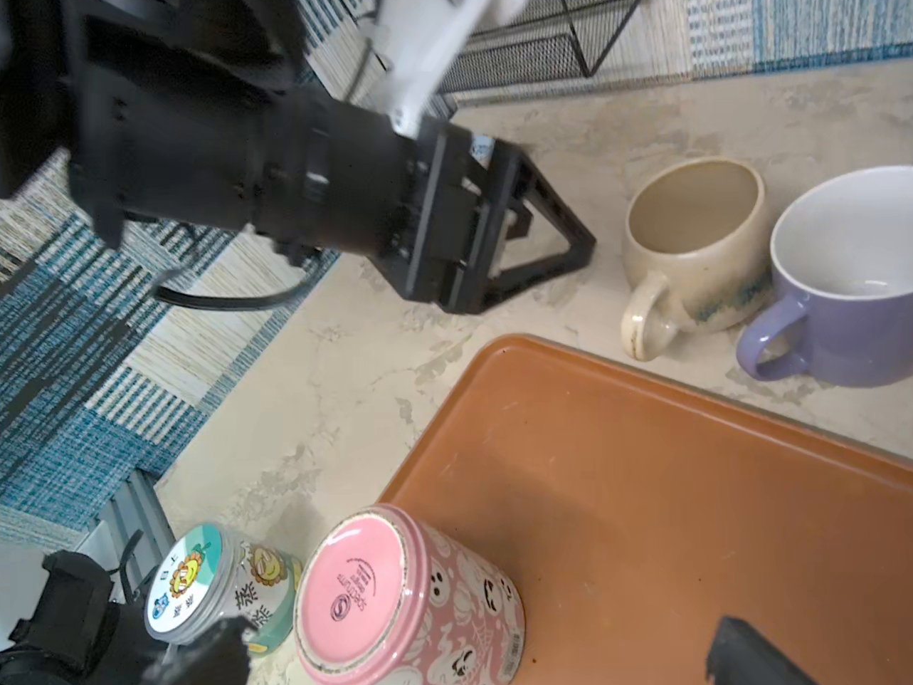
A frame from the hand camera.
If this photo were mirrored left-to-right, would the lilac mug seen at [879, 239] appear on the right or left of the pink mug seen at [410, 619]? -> left
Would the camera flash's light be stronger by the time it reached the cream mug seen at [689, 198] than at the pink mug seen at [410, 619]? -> no
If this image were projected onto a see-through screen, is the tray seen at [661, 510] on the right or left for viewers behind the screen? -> left
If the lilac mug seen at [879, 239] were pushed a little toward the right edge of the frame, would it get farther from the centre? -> yes
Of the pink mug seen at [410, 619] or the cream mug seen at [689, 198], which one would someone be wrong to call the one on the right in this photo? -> the pink mug
